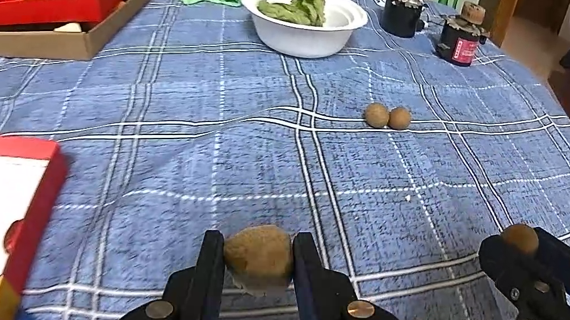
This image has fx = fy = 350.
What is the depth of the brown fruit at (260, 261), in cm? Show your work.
Physical size ~ 2.4 cm
Opposite edges: (257, 225), (263, 293)
Size in pixels = sqrt((263 - 257)**2 + (293 - 225)**2) = 68 px
Depth = focal length * physical size / size in pixels = 350 * 2.4 / 68 = 12.4 cm
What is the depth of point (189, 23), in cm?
45.0
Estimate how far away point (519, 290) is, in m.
0.097
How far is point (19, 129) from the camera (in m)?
0.284
